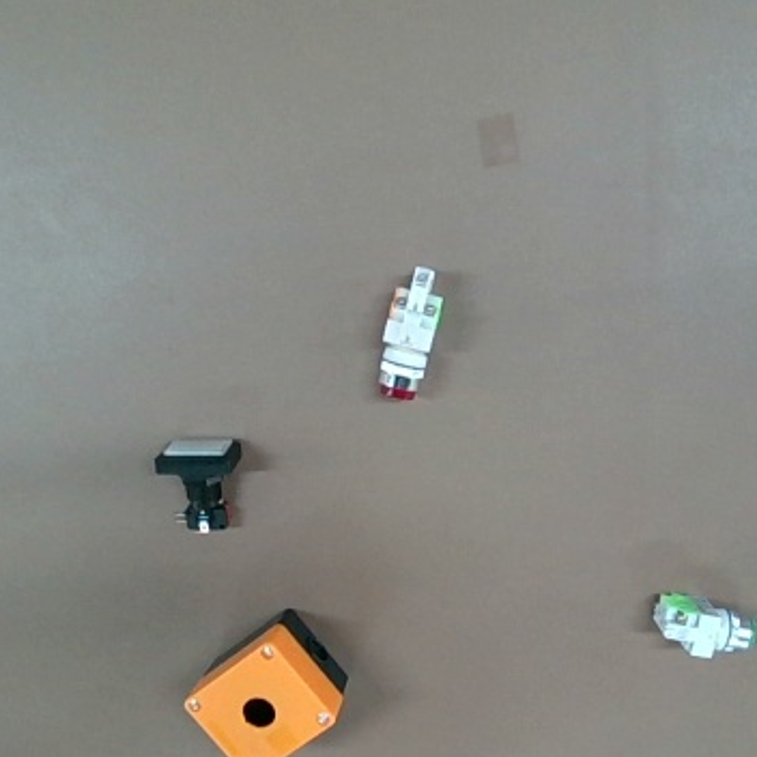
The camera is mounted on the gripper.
What's the orange box's width? roughly 9.6 centimetres
what depth is the orange box at roughly 54.4 centimetres
